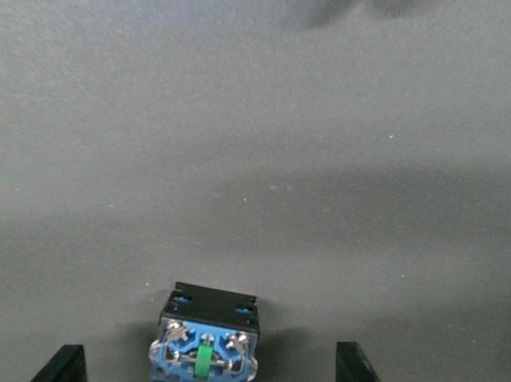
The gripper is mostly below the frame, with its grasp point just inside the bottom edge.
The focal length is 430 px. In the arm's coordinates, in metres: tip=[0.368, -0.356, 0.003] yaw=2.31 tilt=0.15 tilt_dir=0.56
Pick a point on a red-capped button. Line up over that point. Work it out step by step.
Red-capped button: at (201, 364)
Spot straight below the gripper: (212, 371)
Error right in the picture ≈ -0.002 m
Error up in the picture ≈ 0.013 m
Picture right, in the arm's axes = (cos(yaw), sin(yaw)) = (cos(2.31), sin(2.31)) = (-0.674, 0.739)
Picture up, in the arm's axes = (-sin(yaw), cos(yaw)) = (-0.739, -0.674)
Move = error right * picture right + error up * picture up = -0.002 * (-0.674, 0.739) + 0.013 * (-0.739, -0.674) = (-0.008, -0.010) m
Goal = tip + move = (0.368, -0.356) + (-0.008, -0.010) = (0.360, -0.366) m
Distance to move = sqrt((-0.008)^2 + (-0.010)^2) = 0.013 m
Lined up to begin with (within 0.02 m)? 0.013 < 0.02, so yes
